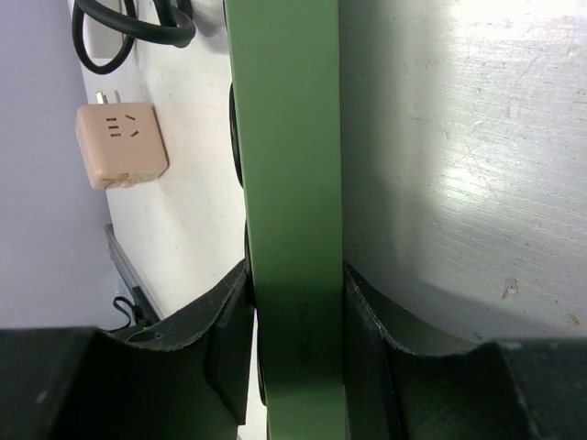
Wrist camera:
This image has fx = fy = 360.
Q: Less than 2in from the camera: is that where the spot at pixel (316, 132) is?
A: no
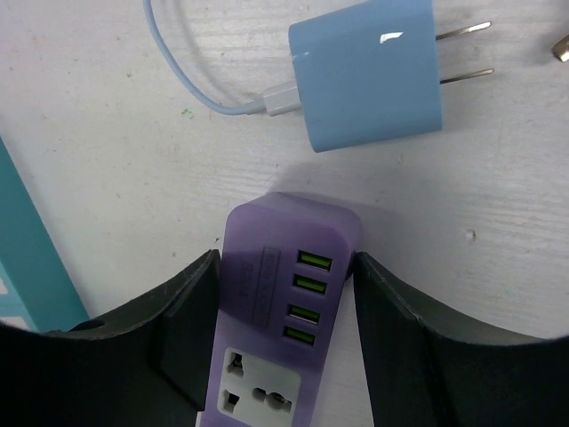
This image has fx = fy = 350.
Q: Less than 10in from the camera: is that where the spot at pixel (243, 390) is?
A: yes
